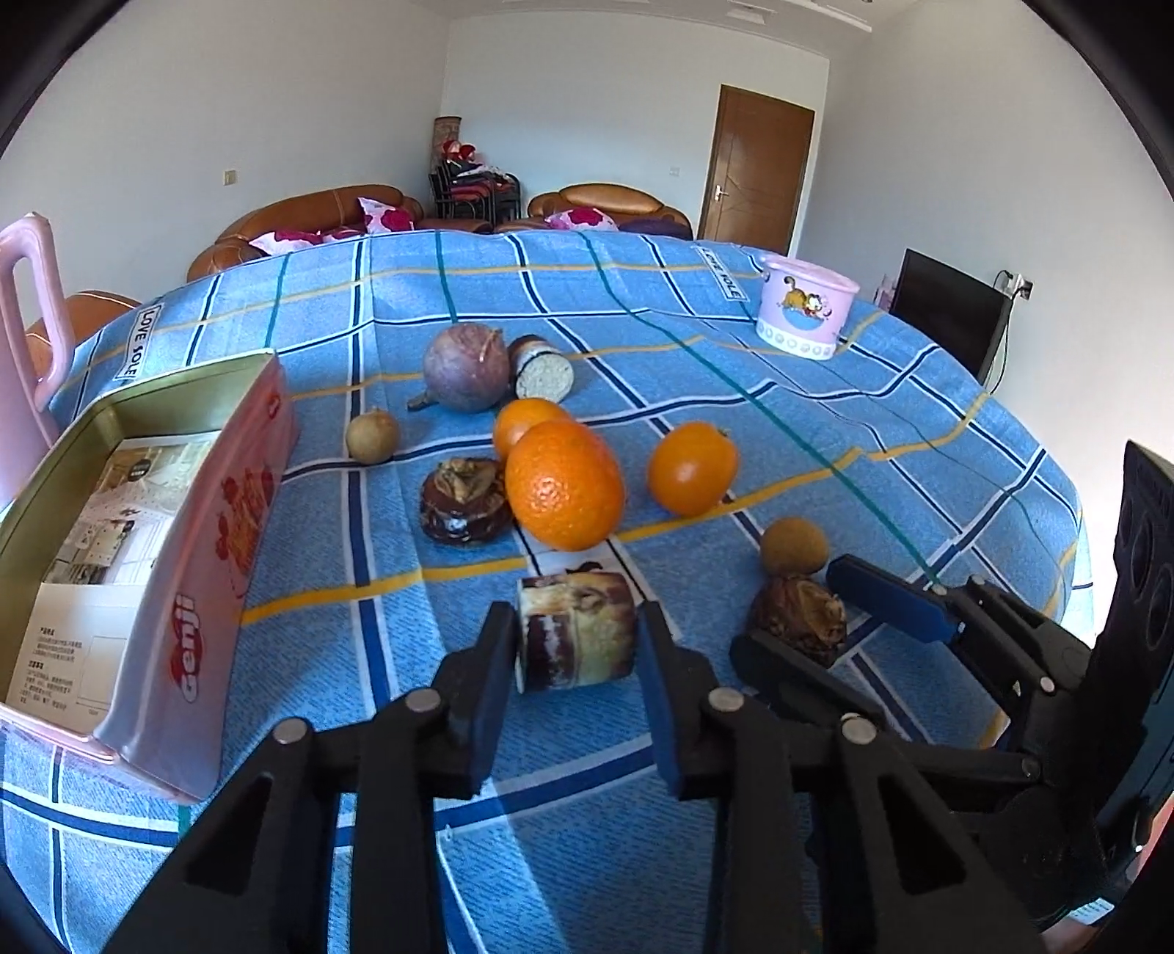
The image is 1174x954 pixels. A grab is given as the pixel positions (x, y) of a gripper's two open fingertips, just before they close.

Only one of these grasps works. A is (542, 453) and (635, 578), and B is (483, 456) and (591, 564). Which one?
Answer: A

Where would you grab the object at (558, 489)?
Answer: [[486, 531], [630, 498]]

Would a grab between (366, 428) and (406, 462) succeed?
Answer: Yes

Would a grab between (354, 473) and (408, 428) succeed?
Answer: Yes

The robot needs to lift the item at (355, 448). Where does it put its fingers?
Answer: [[343, 468], [406, 427]]

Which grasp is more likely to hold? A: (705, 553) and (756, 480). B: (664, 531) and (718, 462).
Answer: B

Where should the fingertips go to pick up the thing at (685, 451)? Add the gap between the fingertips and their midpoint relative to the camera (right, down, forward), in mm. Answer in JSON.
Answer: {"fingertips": [[606, 461], [767, 513]], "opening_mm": 73, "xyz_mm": [48, -6, 185]}

